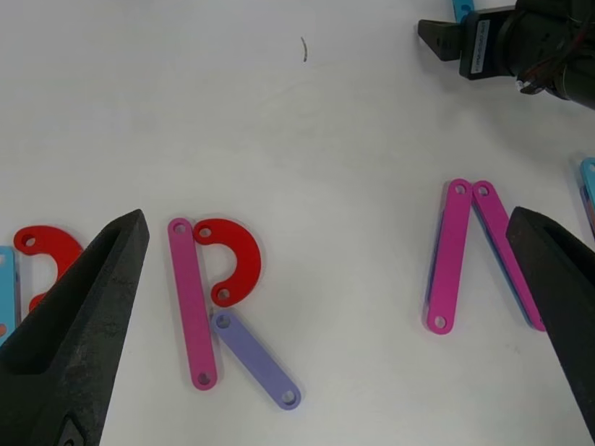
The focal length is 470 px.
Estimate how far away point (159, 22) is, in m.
0.435
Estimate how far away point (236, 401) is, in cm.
33.0
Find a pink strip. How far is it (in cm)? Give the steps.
Pixel: (193, 309)
Edge pixels: (179, 218), (206, 389)
Size in pixels = sqrt((206 - 179)^2 + (389 - 218)^2) = 173 px
True size: about 13.0 cm
Depth = focal length * true size / size in pixels = 470 * 13.0 / 173 = 35.3 cm
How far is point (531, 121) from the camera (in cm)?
43.7
